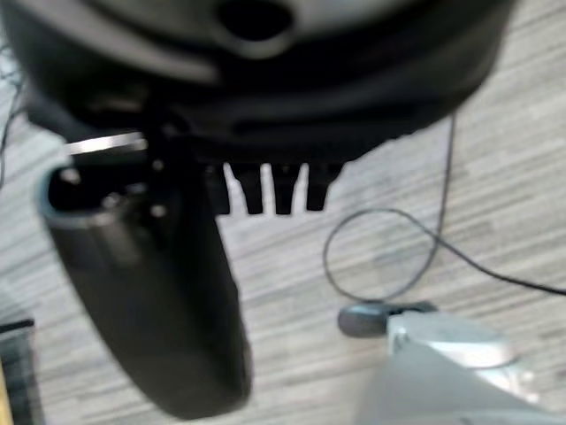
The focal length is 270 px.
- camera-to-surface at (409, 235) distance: 22.1 inches
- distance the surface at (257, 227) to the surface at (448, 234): 16.4 inches
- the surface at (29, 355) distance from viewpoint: 31.7 inches
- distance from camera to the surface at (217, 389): 3.4 inches
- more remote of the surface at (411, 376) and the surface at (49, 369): the surface at (49, 369)
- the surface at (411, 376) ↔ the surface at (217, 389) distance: 7.1 inches
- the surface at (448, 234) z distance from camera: 21.4 inches
